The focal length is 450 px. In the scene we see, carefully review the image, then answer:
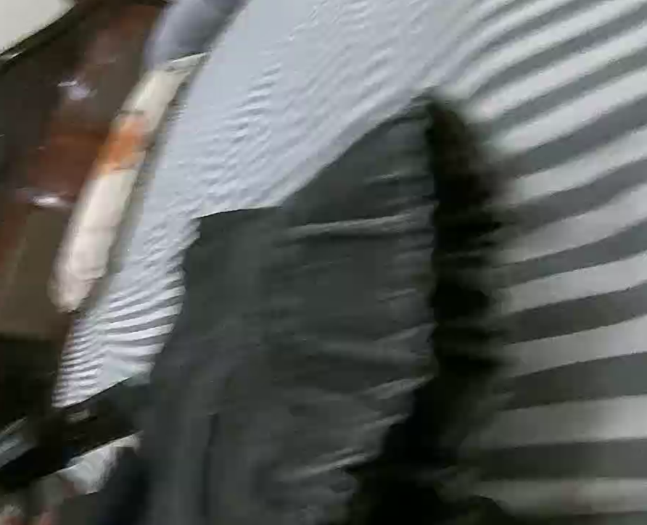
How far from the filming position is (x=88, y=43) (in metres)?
1.392

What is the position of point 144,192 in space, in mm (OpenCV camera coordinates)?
(-318, -135, 753)

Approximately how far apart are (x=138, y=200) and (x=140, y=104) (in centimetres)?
27.4

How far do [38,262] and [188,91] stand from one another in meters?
0.677

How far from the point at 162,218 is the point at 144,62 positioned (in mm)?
1273

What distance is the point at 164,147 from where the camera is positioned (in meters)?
0.783

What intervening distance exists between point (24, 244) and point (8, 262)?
7.3cm

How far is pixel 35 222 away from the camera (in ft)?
3.701

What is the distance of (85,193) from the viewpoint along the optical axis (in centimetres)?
121.1

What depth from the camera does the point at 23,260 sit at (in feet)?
3.539

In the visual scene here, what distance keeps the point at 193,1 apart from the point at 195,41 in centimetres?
11.3

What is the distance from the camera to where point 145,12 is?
1500mm

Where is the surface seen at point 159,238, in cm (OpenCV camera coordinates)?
(-16.4, -2.7, 43.0)

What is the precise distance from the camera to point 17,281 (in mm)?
1052

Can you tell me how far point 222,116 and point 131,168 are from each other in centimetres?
53.2

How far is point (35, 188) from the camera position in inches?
45.55

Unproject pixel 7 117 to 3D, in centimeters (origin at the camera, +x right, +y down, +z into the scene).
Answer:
(-103.6, -54.5, 117.5)

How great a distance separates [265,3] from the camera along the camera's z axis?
1.690 ft
